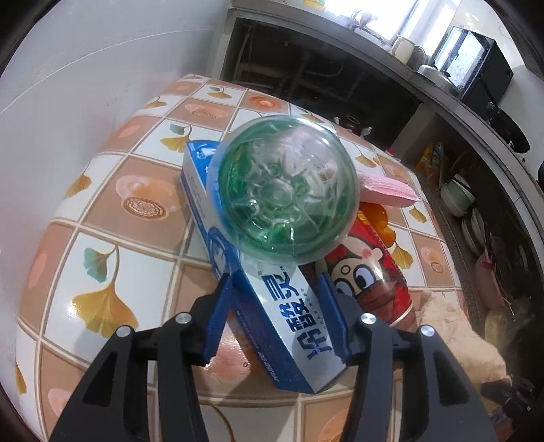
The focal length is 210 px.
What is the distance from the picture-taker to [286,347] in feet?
0.32

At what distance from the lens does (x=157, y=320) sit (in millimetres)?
116

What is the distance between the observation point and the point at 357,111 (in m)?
1.14

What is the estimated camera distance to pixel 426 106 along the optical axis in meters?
0.67

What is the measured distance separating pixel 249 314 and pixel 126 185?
16.1 cm

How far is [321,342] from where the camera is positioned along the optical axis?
10.2 centimetres

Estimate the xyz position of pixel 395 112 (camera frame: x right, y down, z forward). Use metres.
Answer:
(0.743, -0.695, 0.943)

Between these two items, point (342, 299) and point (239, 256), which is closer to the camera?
point (342, 299)

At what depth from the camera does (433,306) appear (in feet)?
0.67

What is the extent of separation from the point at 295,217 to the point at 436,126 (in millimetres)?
1084

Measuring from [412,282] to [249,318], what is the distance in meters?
0.21

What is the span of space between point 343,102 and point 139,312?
143.9cm

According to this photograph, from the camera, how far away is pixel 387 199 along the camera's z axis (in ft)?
0.64

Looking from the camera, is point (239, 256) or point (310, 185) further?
point (239, 256)

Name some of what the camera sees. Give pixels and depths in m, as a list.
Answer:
- green plastic bottle [283,194]: 0.095 m
- blue toothpaste box [272,299]: 0.111 m
- red can [370,271]: 0.122 m
- tiled table [112,210]: 0.142 m

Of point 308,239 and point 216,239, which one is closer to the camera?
point 308,239

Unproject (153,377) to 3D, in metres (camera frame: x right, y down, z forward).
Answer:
(-0.076, 0.096, 0.092)

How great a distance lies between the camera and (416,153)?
0.81 m
